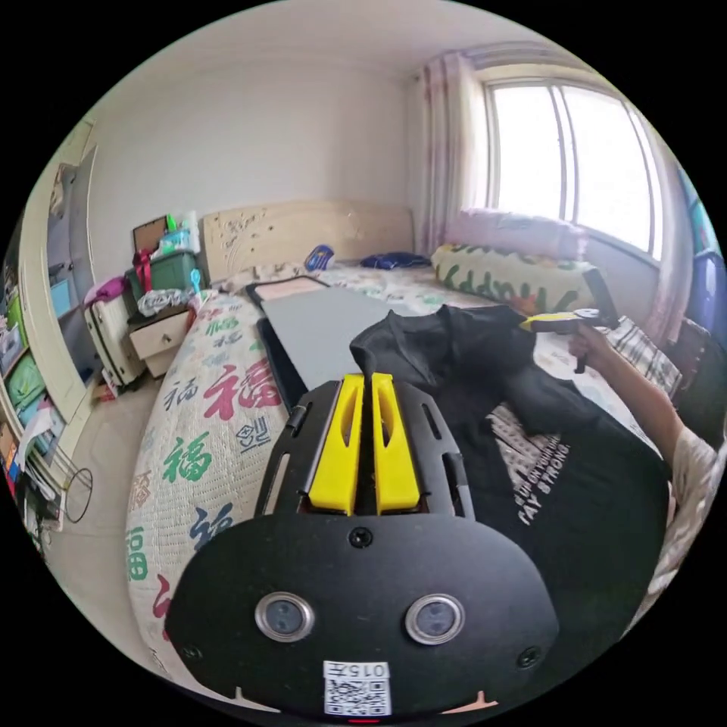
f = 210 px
**In the actual world, pixel (257, 229) is how far from pixel (230, 287)?**
1.16 m

**Check whether the camera can see a rolled green-patterned cover. (yes/no)**
yes

**Does pixel (506, 279) appear closer to the camera than pixel (407, 229) in this picture? (yes/no)**
yes

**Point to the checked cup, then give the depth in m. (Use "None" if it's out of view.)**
None

